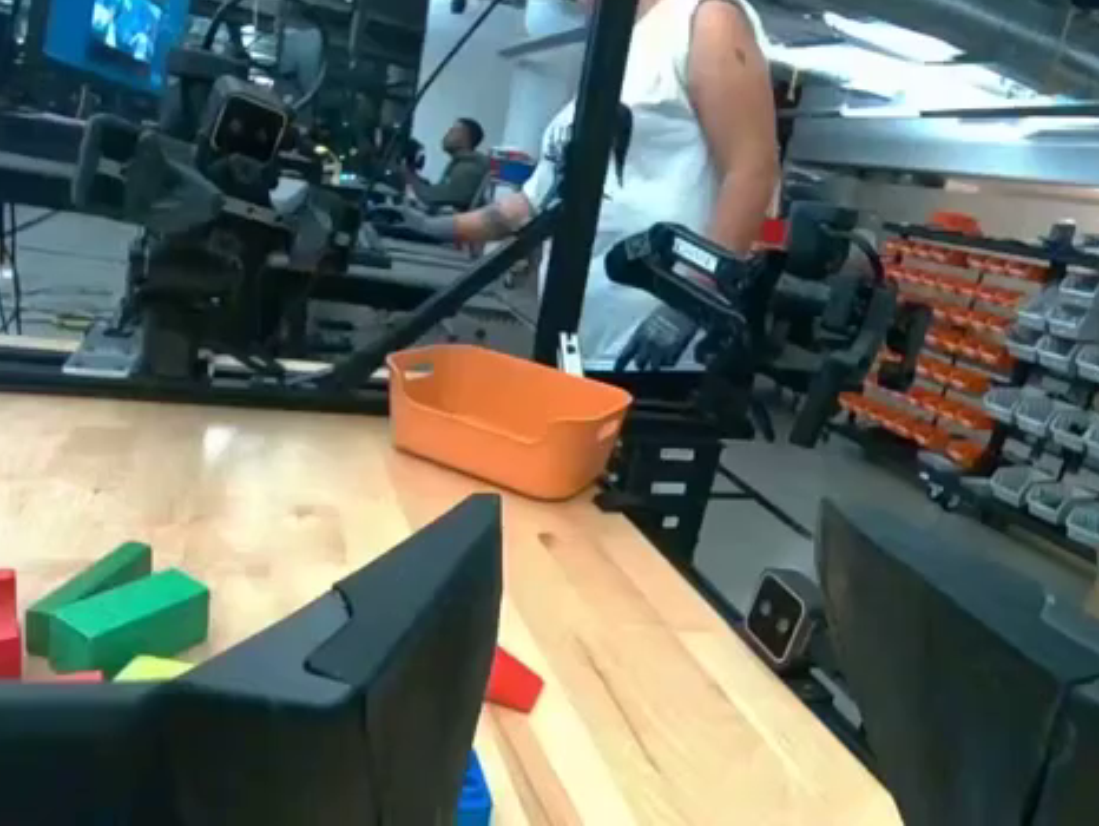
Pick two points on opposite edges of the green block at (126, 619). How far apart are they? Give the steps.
Real size ≈ 3.4 cm
Endpoints: (115, 587), (138, 652)
Apparent size = √((138 - 115)² + (652 - 587)²) = 69 px
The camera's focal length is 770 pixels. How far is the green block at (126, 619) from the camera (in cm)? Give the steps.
Distance = focal length × real size / apparent size = 770 × 3.4 / 69 = 37.9 cm
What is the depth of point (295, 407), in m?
0.73
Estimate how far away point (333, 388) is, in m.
0.75
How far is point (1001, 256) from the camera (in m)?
3.70
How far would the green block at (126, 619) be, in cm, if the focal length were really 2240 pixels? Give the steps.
Distance = focal length × real size / apparent size = 2240 × 3.4 / 69 = 110.4 cm
